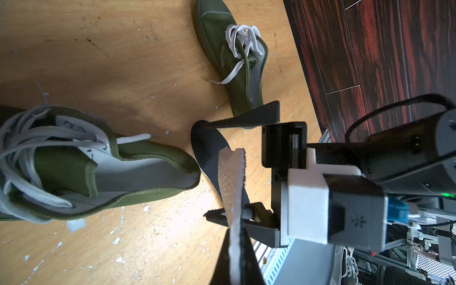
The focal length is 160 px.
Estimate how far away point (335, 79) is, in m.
0.610
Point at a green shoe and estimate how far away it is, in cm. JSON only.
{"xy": [233, 45], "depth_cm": 26.6}
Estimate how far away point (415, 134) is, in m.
0.140
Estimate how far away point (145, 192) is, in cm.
19.5
